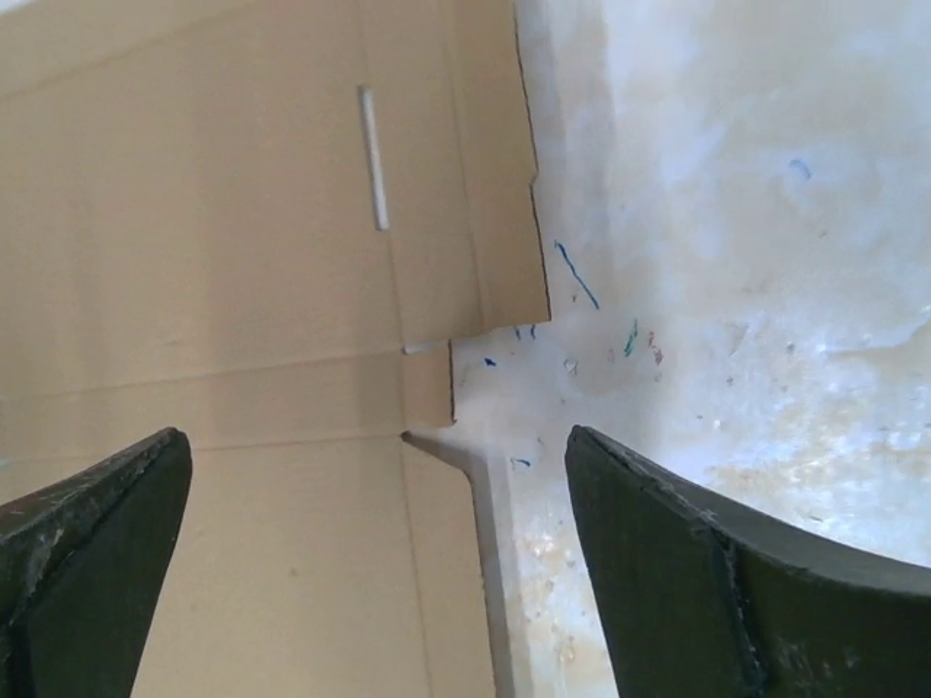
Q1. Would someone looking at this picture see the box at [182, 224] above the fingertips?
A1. Yes.

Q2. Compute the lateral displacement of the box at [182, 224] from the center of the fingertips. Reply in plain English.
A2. The left-right offset of the box with respect to the end effector is 7.9cm left.

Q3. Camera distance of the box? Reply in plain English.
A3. The box sits 24.6cm from the camera.

